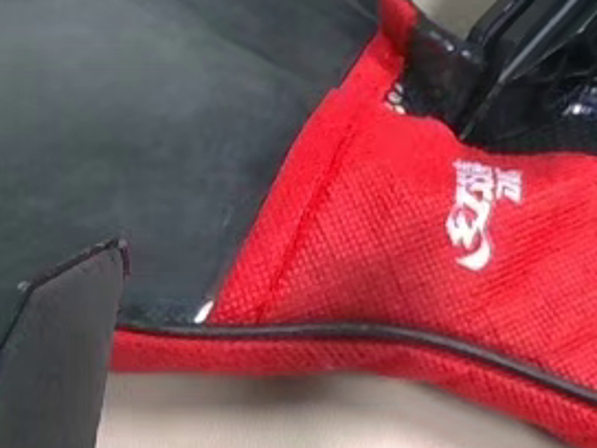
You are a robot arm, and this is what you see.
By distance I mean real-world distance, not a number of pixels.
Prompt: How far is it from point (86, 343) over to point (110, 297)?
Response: 1.1 cm

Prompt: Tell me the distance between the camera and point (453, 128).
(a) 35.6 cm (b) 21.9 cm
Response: (b) 21.9 cm

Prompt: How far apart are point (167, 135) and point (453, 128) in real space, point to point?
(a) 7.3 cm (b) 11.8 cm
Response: (a) 7.3 cm

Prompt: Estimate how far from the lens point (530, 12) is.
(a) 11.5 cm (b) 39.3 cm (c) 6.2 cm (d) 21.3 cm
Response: (d) 21.3 cm

